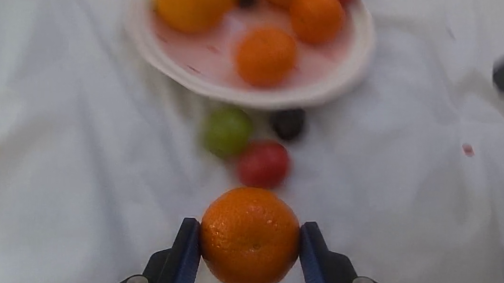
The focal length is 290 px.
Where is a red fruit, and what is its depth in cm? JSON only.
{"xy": [264, 161], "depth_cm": 17.3}
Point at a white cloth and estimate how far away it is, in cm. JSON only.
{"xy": [58, 161], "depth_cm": 15.5}
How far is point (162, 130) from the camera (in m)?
0.182
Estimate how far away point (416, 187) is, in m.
0.191
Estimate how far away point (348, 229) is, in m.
0.180
